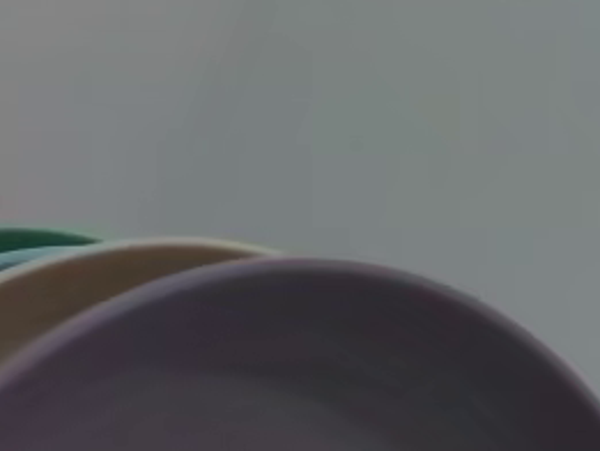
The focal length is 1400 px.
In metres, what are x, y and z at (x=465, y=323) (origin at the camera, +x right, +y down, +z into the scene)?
(0.028, 0.016, 0.238)

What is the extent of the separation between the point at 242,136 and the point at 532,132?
94 millimetres

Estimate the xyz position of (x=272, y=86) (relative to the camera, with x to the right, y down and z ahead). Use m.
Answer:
(-0.008, -0.042, 0.421)

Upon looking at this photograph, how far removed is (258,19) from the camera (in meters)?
0.419

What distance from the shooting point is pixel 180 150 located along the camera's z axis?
0.413 metres

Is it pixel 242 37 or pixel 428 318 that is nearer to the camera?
pixel 428 318

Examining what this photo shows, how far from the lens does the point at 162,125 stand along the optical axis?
0.411 meters

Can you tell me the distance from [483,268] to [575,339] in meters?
0.038

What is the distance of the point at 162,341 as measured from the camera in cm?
21.3

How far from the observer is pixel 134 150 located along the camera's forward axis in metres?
0.409

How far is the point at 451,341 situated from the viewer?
0.240 meters

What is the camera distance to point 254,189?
420mm

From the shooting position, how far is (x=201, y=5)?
413mm

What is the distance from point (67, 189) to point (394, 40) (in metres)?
0.111

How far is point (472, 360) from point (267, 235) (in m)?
0.184

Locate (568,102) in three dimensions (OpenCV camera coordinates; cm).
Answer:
(8.6, -3.9, 44.7)

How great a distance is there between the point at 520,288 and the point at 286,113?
0.093 metres

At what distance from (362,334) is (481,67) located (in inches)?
8.72

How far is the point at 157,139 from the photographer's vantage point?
41.1cm
